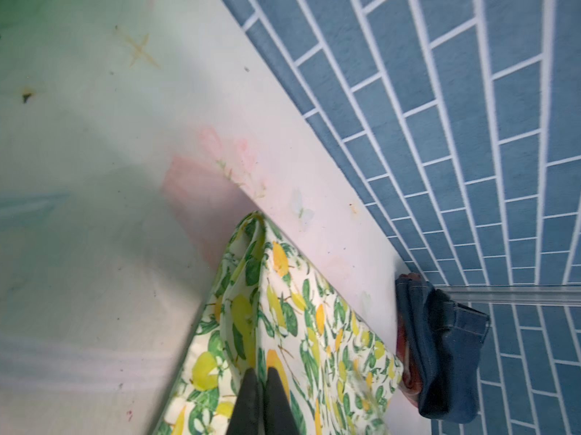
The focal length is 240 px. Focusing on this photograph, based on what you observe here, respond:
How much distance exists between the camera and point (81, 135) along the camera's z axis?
0.123 meters

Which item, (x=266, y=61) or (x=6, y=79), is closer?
(x=6, y=79)

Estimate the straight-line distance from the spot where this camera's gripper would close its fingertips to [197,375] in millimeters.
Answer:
79

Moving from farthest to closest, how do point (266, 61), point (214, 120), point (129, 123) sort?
point (266, 61) → point (214, 120) → point (129, 123)

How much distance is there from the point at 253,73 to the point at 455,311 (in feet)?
1.642

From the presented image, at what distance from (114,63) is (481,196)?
19.56 inches

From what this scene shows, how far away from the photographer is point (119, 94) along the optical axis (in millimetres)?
144

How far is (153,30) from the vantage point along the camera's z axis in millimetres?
173

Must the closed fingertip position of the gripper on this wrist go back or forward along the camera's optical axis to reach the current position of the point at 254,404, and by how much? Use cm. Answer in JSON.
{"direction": "back", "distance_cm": 2.0}

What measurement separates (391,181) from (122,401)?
1.428 feet

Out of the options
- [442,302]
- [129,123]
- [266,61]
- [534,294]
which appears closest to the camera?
[129,123]

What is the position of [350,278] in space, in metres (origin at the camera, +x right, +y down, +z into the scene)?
(0.084, 0.084, 0.358)

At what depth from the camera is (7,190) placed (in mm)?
95

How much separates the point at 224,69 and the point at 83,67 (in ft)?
0.386

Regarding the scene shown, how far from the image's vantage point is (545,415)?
0.543 m

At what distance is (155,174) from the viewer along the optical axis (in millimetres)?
153

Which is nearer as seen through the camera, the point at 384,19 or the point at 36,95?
the point at 36,95

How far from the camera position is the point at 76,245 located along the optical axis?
111 millimetres

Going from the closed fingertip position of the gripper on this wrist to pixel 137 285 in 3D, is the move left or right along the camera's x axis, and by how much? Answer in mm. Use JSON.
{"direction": "left", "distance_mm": 77}

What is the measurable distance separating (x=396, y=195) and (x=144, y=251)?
0.426 m

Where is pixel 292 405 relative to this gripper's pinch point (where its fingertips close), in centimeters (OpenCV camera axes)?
(1.4, 4.1, 4.2)

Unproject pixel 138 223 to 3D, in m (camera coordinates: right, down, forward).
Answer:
(-0.093, 0.004, 0.138)

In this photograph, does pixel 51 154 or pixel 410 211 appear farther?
pixel 410 211

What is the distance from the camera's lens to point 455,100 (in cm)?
31.6

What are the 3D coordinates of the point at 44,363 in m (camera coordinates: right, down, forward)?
(-0.112, 0.062, 0.093)

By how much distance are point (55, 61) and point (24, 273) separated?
10.5cm

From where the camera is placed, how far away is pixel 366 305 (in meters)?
0.385
